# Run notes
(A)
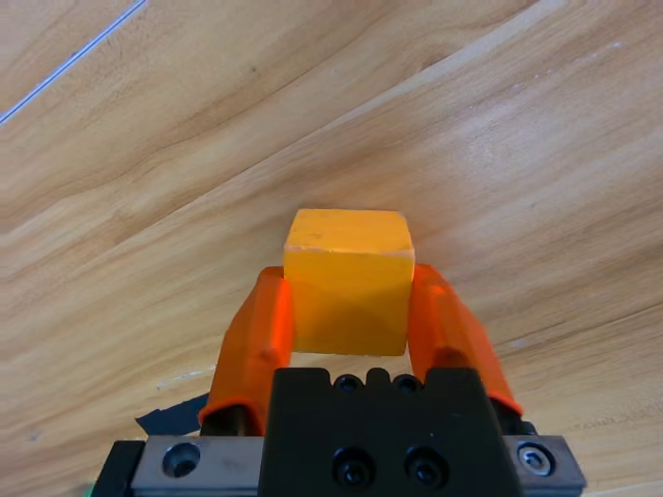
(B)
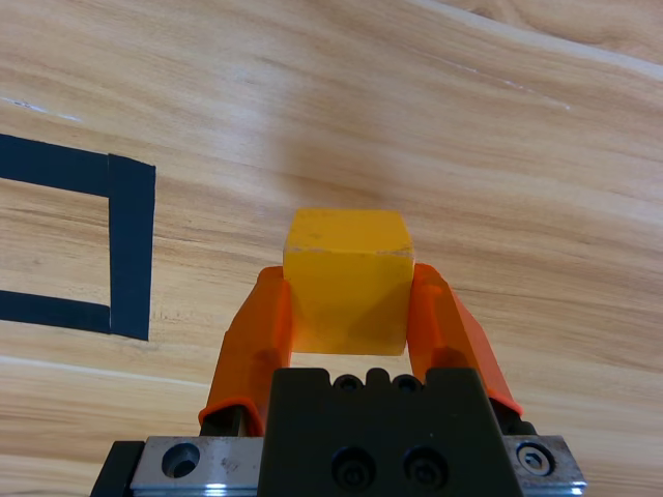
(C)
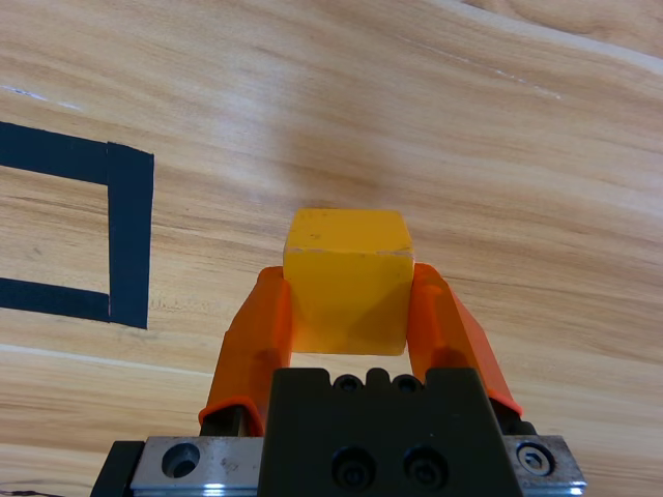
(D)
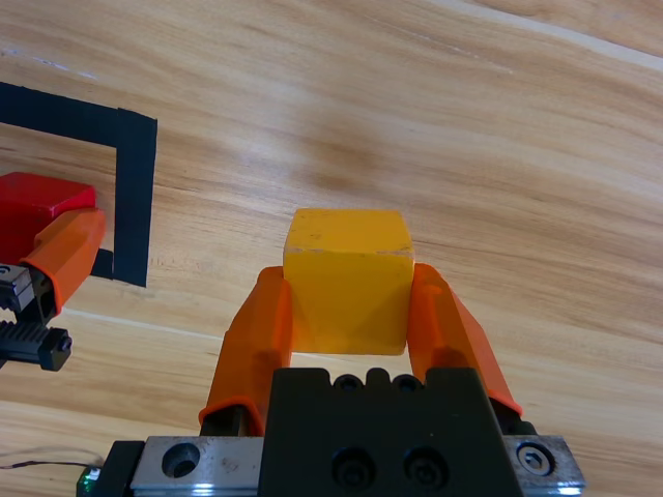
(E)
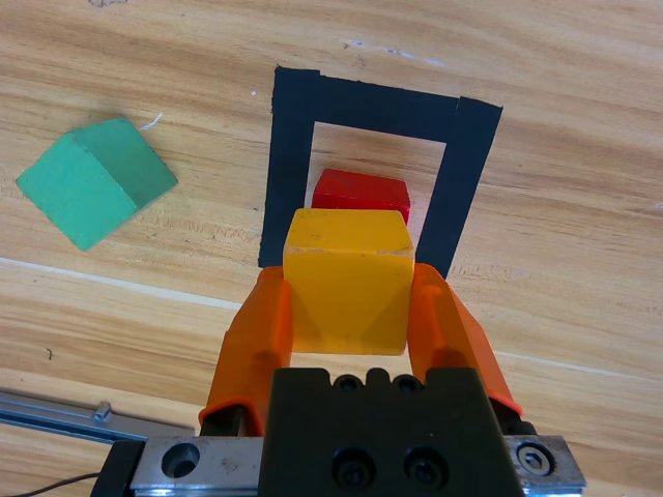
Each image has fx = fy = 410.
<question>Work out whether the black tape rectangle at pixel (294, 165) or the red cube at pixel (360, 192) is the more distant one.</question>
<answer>The black tape rectangle</answer>
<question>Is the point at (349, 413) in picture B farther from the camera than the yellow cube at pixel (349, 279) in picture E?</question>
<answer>No</answer>
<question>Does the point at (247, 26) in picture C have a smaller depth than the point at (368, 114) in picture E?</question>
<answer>Yes</answer>
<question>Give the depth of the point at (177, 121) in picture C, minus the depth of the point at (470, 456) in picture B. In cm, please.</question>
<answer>10.7cm</answer>
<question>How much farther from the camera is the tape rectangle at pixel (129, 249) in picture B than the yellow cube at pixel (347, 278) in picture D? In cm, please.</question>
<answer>6.7cm</answer>
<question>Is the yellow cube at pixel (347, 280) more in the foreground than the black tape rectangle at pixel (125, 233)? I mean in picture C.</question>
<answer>Yes</answer>
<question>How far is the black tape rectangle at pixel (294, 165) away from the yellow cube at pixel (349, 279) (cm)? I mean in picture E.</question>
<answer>Roughly 9.1cm</answer>
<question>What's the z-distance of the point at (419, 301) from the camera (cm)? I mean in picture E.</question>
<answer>Roughly 12.1cm</answer>
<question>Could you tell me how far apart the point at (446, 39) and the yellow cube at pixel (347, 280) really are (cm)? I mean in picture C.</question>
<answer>Roughly 10.8cm</answer>
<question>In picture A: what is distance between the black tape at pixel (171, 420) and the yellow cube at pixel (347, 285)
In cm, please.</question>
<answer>Roughly 15.7cm</answer>
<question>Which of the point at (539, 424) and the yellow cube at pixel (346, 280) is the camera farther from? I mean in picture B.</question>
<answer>The point at (539, 424)</answer>
